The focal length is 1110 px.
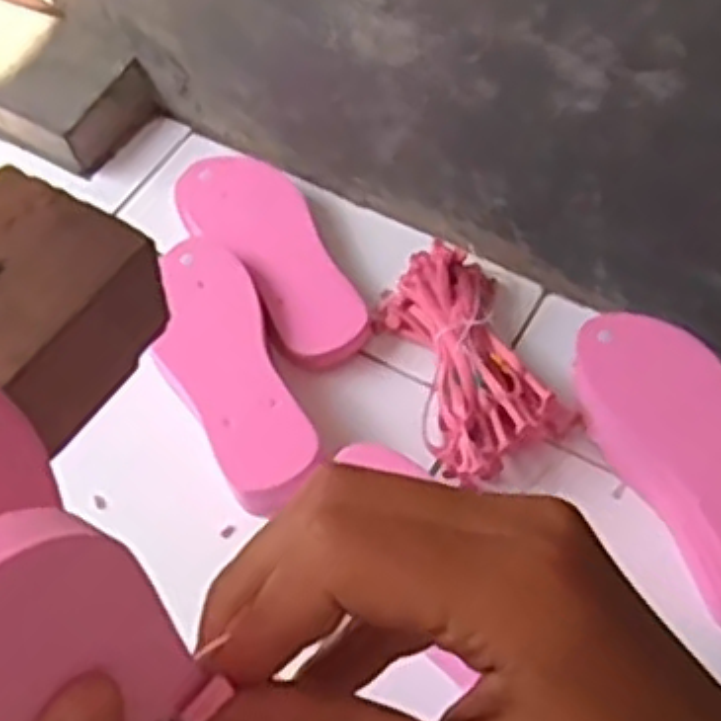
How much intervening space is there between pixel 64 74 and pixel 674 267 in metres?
0.588

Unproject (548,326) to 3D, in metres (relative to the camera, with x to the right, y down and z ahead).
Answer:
(0.156, -0.028, 0.916)

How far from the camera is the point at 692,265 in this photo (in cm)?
82.5

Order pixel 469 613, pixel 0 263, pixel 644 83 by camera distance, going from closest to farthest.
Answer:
pixel 469 613 → pixel 0 263 → pixel 644 83

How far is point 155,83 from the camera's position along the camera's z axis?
1077 mm

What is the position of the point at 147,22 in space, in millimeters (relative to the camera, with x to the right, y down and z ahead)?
(-191, -303, 997)

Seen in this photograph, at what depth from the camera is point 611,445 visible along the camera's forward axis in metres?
0.824

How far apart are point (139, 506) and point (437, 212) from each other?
35.5 cm

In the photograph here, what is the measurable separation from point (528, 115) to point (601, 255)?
0.462ft

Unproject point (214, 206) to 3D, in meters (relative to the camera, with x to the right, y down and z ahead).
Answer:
(-0.129, -0.137, 0.991)

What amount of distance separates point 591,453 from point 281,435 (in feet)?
0.786

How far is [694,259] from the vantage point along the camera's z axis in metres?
0.819

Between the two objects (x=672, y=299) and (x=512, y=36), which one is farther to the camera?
(x=672, y=299)

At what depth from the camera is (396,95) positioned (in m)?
0.889

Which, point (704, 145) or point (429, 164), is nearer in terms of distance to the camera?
point (704, 145)

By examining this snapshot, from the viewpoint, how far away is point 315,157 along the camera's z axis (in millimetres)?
1019

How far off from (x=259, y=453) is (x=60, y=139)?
1.331ft

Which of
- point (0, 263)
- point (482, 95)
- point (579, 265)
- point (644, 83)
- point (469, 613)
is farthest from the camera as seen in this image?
point (579, 265)

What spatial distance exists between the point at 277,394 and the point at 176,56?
0.355 m

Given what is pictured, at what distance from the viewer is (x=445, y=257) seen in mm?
919

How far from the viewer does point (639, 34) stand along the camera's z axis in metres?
0.698

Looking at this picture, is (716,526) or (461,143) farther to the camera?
(461,143)

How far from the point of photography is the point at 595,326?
33.16 inches
